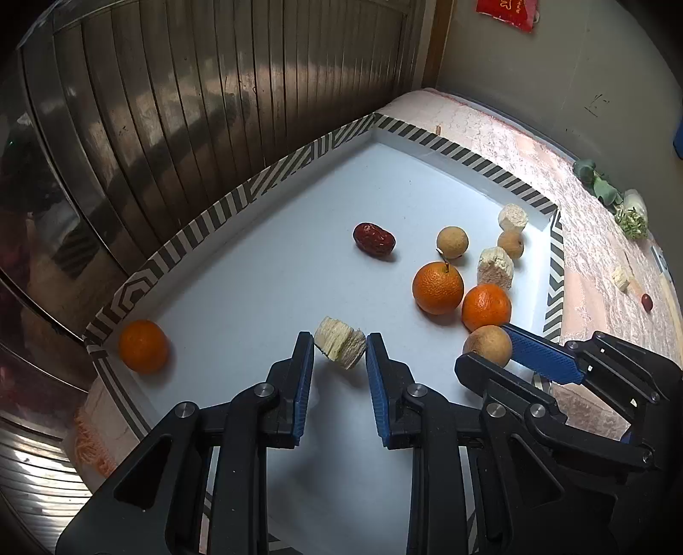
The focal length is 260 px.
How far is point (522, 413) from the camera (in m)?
0.07
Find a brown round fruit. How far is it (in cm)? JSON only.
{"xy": [489, 342], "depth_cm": 11.1}
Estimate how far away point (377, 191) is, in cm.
22.0
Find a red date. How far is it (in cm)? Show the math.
Location: (375, 241)
Edge pixels: (354, 229), (391, 250)
Span in pixels = √((391 − 354)² + (250 − 229)²) = 43 px
True span ≈ 2.8 cm
Distance = focal length × true span ÷ span in pixels = 260 × 2.8 ÷ 43 = 16.9 cm
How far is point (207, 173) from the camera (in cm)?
21.3
